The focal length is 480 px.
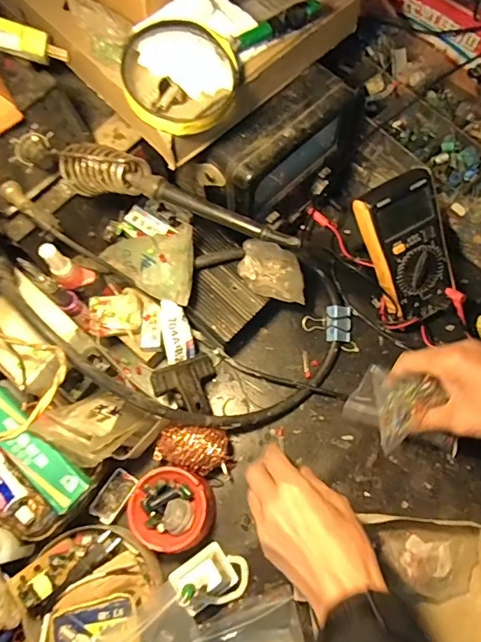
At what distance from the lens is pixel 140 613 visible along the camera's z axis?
451 millimetres

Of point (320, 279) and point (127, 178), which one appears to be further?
point (320, 279)

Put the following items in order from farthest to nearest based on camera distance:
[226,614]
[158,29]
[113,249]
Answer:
[113,249] > [226,614] > [158,29]

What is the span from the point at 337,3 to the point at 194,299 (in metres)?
0.322

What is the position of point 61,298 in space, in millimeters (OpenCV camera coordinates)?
(-182, -23, 484)

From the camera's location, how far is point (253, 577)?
0.492 m

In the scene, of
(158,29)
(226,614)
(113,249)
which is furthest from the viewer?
(113,249)

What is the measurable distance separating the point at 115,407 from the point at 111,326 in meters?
0.088

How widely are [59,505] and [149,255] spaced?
0.253m

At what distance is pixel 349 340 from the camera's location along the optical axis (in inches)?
22.46

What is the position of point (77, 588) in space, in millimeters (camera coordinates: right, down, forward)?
(-157, 259, 462)

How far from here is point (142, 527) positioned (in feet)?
1.585

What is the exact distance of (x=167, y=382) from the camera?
1.684ft

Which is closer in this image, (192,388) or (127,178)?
(127,178)

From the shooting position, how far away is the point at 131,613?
1.468ft

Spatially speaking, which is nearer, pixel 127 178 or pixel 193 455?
pixel 127 178

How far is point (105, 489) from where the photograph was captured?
20.23 inches

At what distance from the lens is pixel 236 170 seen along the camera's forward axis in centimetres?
45.1

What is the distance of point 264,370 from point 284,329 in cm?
5.6

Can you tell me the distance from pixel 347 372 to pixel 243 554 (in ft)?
0.753

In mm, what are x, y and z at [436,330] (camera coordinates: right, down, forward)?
(240, 12, 584)

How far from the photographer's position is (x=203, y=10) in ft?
1.332

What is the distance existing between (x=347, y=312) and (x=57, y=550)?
0.405 meters
